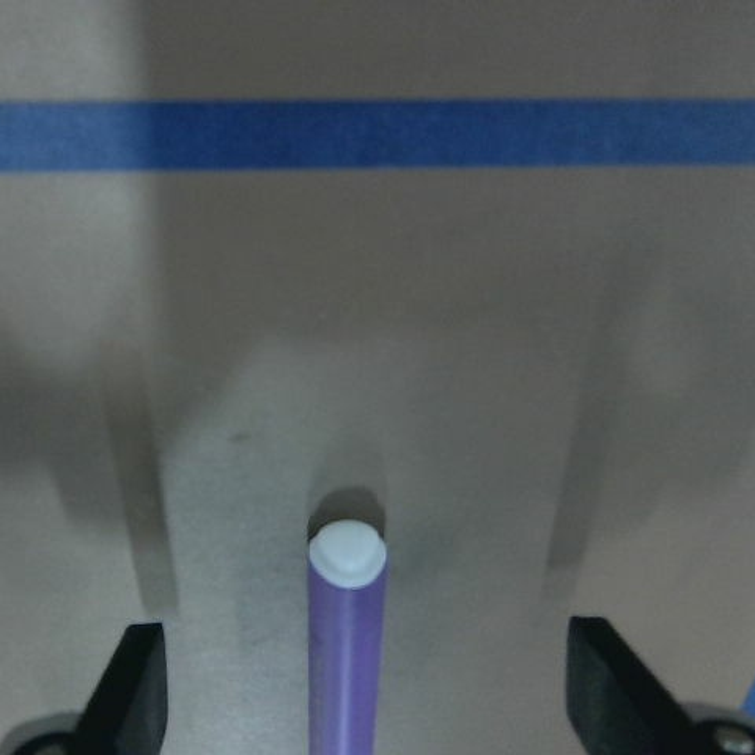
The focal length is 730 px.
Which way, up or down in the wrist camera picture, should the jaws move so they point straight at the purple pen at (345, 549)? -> up
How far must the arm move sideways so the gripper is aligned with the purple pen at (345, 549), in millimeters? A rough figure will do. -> 5 left
